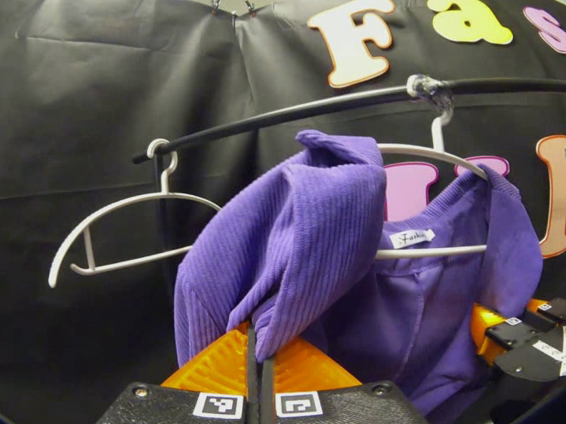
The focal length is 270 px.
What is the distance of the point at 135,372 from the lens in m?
0.398

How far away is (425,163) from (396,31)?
407mm

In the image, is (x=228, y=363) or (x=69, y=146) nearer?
(x=228, y=363)

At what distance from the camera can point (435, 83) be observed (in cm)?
19.7

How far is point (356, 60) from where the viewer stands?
574mm

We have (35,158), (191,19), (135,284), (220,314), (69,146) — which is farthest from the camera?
(191,19)

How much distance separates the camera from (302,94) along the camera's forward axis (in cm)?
68.5

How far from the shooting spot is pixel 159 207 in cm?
36.5

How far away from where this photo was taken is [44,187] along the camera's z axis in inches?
11.58

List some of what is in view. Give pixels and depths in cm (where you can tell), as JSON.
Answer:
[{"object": "white hanger", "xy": [430, 252]}, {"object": "black rail", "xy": [311, 111], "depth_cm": 25.6}, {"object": "purple corduroy jacket", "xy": [302, 245]}]

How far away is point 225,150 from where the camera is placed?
25.32 inches

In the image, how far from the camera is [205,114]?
1.975 ft

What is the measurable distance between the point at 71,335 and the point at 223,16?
3.914 ft

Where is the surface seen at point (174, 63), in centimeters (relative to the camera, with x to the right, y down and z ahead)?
(-26.9, -43.2, 53.9)

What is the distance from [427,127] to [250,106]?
1.659ft

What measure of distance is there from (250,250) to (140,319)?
450 mm

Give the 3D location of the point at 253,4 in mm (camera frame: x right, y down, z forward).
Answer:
(-97, -987, 785)

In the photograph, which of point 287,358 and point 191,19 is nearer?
point 287,358
